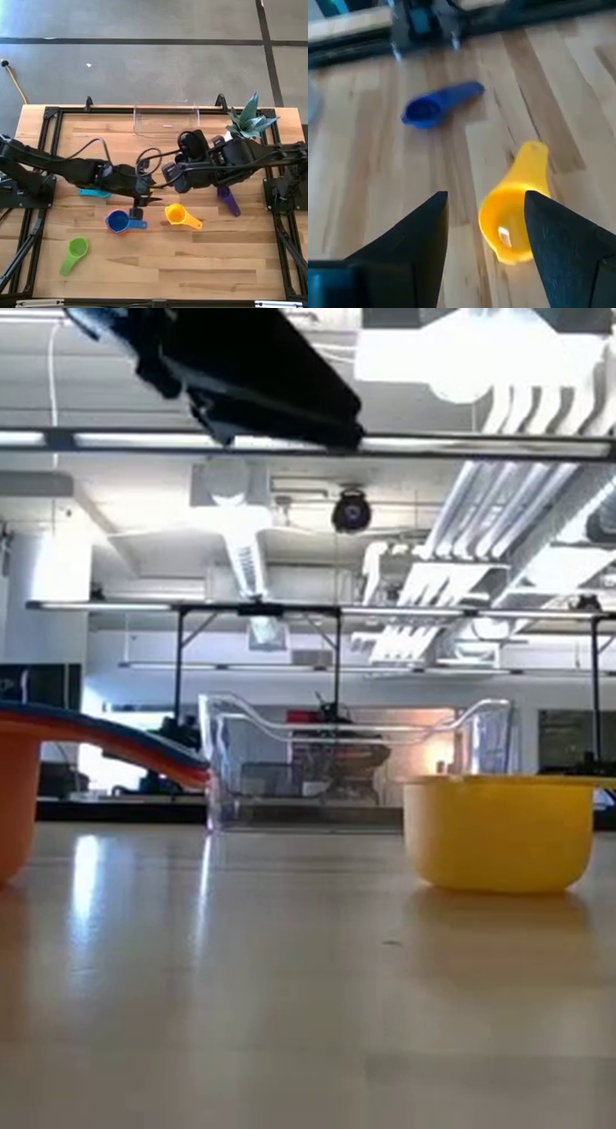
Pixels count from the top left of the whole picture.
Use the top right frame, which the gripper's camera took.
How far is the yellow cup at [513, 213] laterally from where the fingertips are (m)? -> Right: 0.037 meters.
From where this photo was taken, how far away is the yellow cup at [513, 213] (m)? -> Roughly 0.273 meters.
